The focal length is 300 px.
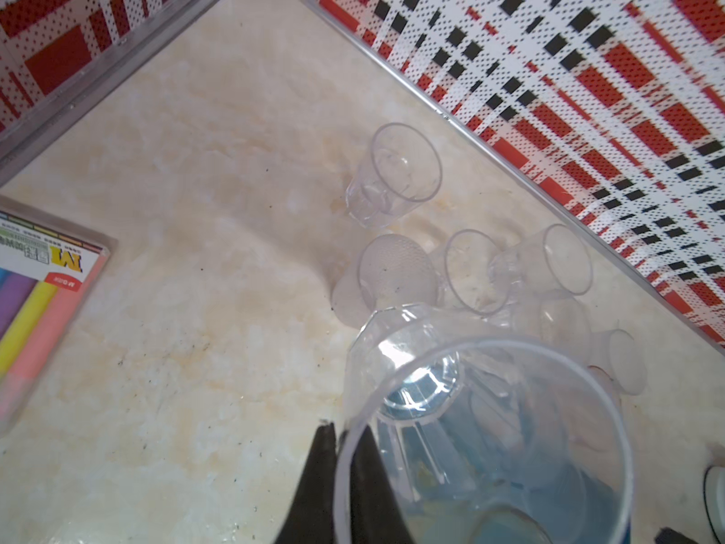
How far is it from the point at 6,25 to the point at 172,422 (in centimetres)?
34.3

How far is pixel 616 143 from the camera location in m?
0.499

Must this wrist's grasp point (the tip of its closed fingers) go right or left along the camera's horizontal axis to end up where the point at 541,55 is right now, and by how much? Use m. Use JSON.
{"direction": "right", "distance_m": 0.251}

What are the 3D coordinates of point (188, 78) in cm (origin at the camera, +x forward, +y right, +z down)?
(32.6, -19.5, -20.2)

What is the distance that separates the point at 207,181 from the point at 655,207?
0.711m

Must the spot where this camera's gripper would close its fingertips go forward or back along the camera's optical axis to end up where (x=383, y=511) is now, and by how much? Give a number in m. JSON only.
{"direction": "back", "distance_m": 0.032}

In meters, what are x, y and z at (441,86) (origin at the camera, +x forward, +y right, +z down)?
(0.519, 0.129, -0.290)

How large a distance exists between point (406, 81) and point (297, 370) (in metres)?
0.461

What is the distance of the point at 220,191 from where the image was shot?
31.0 centimetres

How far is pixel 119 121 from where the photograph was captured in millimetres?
283

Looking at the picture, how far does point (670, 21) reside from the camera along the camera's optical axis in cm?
36.9

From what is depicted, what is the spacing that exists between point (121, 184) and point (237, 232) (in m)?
0.110

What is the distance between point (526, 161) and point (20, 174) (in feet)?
2.246

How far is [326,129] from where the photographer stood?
15.45 inches

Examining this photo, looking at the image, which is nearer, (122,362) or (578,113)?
(122,362)

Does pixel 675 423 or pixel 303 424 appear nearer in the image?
pixel 303 424

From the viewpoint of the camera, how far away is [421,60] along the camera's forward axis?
495mm

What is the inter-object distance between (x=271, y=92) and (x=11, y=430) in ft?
1.252

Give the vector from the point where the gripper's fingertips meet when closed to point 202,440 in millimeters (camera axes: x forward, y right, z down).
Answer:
(156, -130, 85)

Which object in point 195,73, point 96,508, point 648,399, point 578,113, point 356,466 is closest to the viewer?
point 356,466

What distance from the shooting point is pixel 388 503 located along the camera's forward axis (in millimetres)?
66

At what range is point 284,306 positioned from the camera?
1.018 feet

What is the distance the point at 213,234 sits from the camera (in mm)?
296

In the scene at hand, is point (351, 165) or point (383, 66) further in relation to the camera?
point (383, 66)

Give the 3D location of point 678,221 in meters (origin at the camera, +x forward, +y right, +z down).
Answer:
(0.567, 0.541, -0.082)

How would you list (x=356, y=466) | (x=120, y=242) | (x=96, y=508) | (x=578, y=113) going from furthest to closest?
(x=578, y=113)
(x=120, y=242)
(x=96, y=508)
(x=356, y=466)

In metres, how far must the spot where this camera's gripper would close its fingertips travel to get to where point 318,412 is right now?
0.222
